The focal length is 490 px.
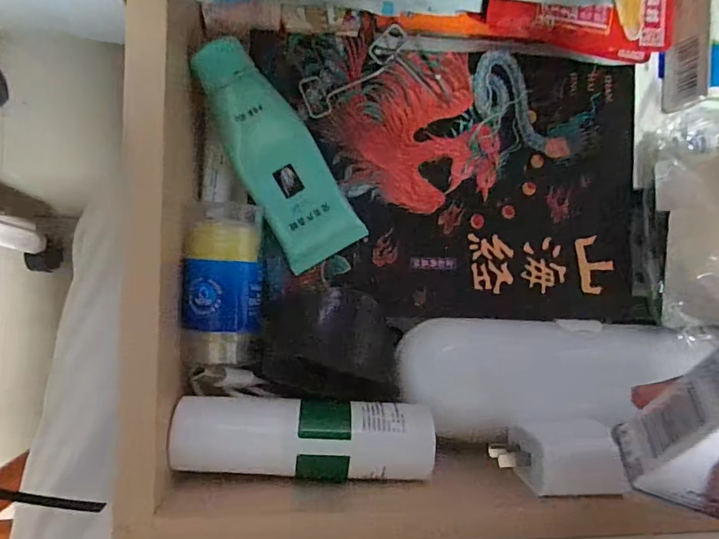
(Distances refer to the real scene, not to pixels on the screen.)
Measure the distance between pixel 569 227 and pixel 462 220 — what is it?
6.4 centimetres

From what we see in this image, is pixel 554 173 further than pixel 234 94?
Yes

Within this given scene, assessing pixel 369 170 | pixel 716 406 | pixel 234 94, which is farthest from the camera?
pixel 369 170

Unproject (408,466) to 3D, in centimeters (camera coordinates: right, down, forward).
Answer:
(2.3, 9.2, 22.8)

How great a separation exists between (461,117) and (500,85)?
0.030 m

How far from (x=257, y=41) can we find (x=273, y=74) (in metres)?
0.021

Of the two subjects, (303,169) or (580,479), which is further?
(303,169)

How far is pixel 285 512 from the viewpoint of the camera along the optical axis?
0.225m

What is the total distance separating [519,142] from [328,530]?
22.8 centimetres

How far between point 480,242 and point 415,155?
0.200ft

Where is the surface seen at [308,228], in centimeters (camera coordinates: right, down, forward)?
(-2.7, -2.2, 25.8)

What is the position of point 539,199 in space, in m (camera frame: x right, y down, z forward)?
(0.104, -0.040, 0.283)

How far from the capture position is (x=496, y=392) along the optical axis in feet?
0.838

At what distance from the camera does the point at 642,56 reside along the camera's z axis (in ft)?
0.926

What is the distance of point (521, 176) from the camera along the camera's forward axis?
28.1 cm

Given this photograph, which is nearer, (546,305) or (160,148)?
(160,148)

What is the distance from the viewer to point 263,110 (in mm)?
250

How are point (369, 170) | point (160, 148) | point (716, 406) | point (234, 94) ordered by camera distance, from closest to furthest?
1. point (716, 406)
2. point (160, 148)
3. point (234, 94)
4. point (369, 170)

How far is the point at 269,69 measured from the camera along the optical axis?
0.265m

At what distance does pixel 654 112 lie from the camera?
28.7 cm

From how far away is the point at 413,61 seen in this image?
0.275 metres

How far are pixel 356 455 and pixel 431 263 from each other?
0.110 meters

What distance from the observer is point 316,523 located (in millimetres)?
227
